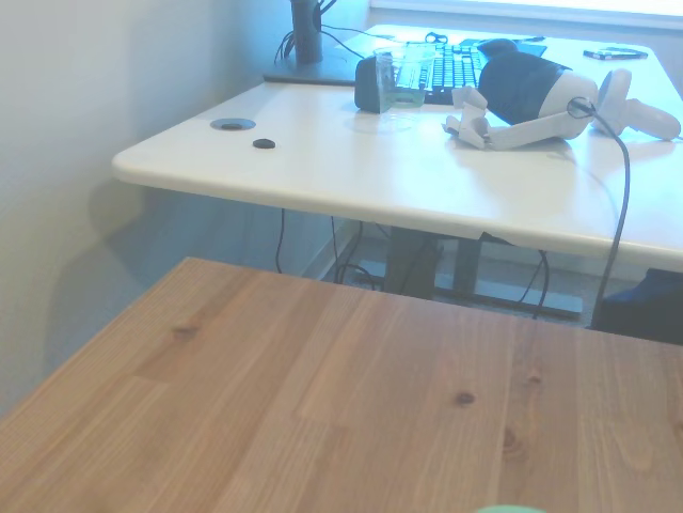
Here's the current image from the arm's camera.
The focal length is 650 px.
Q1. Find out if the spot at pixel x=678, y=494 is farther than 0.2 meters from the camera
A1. Yep.

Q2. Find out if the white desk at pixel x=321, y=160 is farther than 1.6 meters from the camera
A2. Nope.

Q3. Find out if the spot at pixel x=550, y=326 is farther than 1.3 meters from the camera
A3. Nope.

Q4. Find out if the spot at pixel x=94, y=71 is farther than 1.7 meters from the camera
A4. Nope.

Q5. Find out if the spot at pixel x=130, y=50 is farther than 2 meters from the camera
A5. Nope.

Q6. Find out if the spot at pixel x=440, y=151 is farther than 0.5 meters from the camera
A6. Yep.

